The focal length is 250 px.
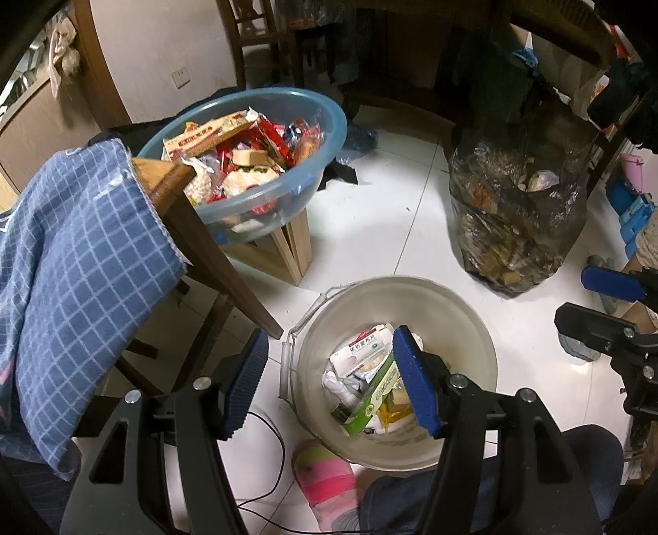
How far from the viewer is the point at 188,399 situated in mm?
62

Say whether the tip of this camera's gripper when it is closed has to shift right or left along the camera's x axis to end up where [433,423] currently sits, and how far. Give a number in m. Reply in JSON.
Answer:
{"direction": "right", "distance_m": 0.031}

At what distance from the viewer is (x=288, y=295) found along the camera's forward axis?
1.950 feet

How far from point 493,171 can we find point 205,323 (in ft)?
2.117

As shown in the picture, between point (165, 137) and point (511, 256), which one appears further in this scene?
point (511, 256)

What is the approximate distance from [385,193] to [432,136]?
18.72 inches

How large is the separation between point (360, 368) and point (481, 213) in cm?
47.4

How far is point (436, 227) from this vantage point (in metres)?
0.680

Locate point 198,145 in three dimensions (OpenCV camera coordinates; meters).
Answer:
(-0.207, -0.196, 0.316)

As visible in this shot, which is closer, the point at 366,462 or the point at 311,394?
the point at 366,462

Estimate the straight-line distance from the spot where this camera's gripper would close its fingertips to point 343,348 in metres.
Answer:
0.354

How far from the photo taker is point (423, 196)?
0.740 meters

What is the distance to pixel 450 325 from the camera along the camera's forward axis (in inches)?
13.35

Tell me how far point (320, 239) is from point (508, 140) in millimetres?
625

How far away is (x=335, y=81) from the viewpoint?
1.160 m

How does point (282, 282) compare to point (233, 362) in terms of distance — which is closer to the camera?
point (233, 362)

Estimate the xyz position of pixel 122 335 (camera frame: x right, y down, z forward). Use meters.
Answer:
(-0.122, 0.037, 0.106)

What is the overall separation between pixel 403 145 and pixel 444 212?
1.212 feet

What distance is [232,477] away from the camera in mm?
389

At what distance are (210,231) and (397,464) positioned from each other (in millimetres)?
365

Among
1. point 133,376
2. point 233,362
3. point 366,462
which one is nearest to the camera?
point 233,362

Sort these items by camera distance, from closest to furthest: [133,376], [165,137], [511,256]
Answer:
[133,376] → [165,137] → [511,256]

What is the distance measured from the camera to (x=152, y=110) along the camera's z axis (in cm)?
70.8

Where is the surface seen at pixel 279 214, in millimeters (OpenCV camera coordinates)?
(-70, -76, 325)

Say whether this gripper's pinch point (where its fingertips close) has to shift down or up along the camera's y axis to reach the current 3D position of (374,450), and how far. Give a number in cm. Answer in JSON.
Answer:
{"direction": "down", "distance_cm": 21.3}

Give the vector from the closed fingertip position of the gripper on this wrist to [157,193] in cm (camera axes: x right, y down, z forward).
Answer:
(-11.6, -8.7, 0.3)

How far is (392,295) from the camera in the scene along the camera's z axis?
35.7 centimetres
